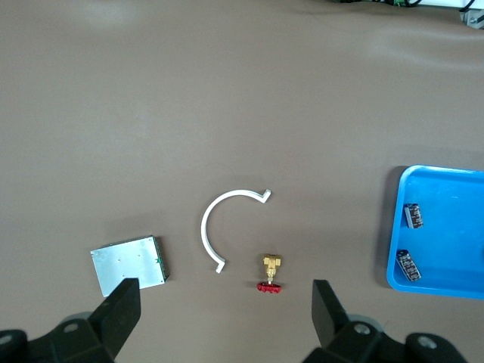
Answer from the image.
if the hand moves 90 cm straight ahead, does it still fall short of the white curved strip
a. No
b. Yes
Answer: a
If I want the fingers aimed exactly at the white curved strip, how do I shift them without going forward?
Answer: 1.3 cm to the right / 0.7 cm up
